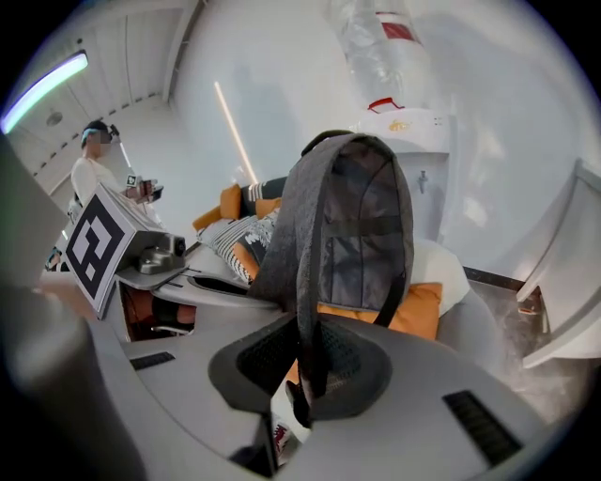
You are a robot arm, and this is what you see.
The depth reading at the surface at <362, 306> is 12.7 inches.
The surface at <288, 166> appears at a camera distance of 37.2 inches.
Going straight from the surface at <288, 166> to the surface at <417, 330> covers 42.9 inches.
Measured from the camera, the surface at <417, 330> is 9.4 inches away.
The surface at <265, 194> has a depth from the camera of 46.0 inches.
